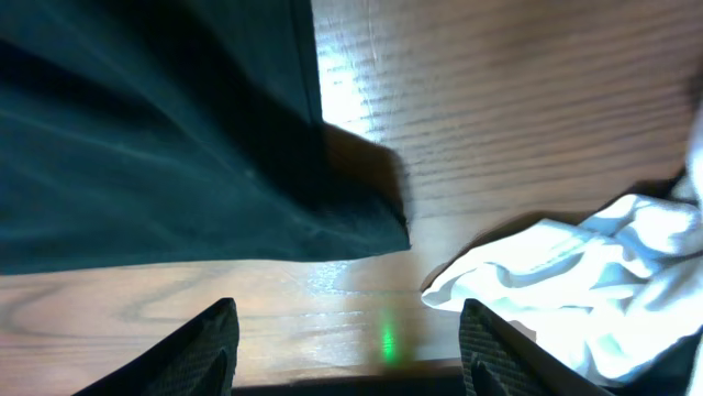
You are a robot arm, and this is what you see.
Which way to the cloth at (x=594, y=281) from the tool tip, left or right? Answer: I'd say right.
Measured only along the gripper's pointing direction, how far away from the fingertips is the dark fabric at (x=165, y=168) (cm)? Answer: Still 6.5cm.
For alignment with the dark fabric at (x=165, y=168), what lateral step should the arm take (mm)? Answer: Close to 75mm to the left.
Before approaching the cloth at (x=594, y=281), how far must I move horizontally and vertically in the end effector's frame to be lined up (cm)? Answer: Go 12.0cm to the right and 3.8cm down.
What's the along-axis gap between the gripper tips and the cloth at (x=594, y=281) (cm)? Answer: Still 6.9cm.
